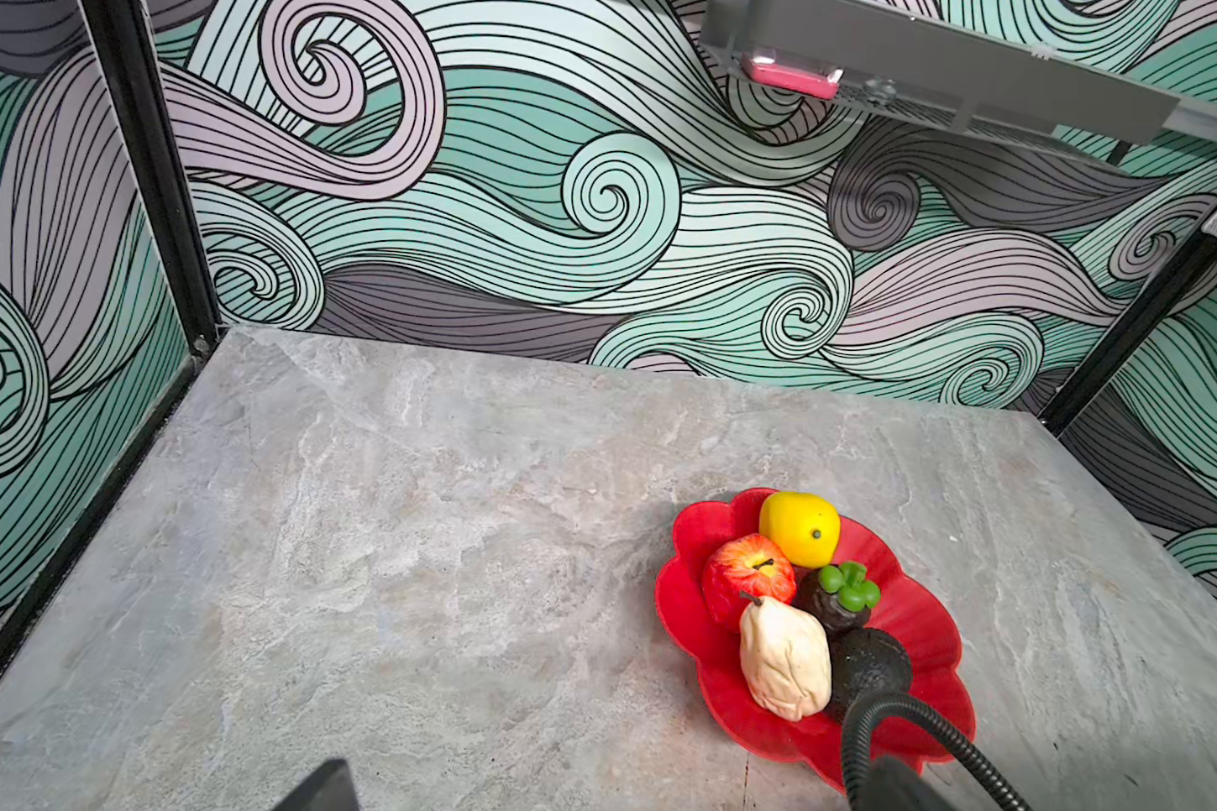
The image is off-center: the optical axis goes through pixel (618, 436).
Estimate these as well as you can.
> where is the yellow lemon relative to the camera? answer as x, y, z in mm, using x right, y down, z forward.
(157, 48, 471)
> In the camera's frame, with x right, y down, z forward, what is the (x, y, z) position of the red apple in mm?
(109, 81, 449)
